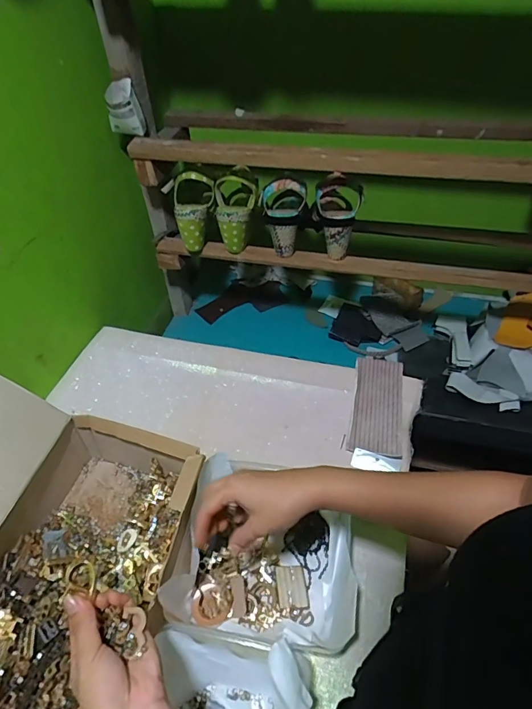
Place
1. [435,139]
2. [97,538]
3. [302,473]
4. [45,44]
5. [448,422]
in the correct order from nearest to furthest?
[302,473]
[97,538]
[45,44]
[435,139]
[448,422]

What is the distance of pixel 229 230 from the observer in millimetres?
790

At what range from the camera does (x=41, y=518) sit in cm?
57.0

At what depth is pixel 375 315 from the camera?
40.39 inches

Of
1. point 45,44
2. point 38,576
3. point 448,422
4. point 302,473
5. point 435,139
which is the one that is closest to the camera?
point 302,473

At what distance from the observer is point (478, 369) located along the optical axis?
2.886 ft

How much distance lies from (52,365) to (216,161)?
0.454 m

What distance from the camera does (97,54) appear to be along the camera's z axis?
0.707m

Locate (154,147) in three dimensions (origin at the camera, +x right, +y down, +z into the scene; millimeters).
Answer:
(-194, -362, 733)

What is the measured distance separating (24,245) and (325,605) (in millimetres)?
651

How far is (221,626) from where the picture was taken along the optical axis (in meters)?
0.473

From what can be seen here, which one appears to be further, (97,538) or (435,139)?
(435,139)

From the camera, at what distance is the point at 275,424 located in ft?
2.260

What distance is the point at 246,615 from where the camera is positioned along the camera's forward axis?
0.492 meters

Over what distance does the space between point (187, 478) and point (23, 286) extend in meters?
0.402

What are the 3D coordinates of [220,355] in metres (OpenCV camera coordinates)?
(-0.084, 0.002, 0.771)

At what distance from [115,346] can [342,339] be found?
19.92 inches

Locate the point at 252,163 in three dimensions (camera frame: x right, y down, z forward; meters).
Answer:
(-0.022, -0.321, 0.705)

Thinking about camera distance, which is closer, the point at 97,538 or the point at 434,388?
the point at 97,538

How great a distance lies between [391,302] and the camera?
1.049m

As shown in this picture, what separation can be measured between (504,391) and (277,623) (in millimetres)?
649

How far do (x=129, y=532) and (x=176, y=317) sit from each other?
64.1cm
